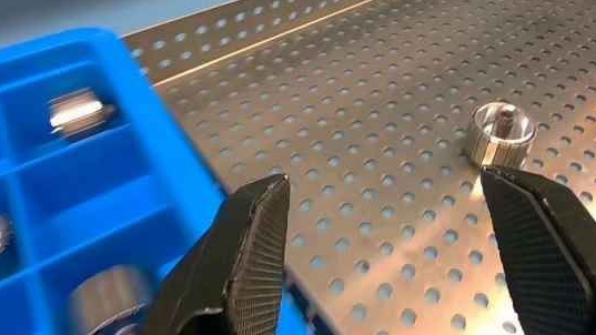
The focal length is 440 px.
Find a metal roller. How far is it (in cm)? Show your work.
Position in the image: (501, 128)
Edges: (468, 133), (534, 135)
Size in pixels = √((534 − 468)² + (135 − 133)²) = 66 px
Real size ≈ 3.6 cm
Distance = focal length × real size / size in pixels = 440 × 3.6 / 66 = 24.0 cm
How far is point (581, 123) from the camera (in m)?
0.279
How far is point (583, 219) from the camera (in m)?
0.073
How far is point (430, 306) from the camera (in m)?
0.189
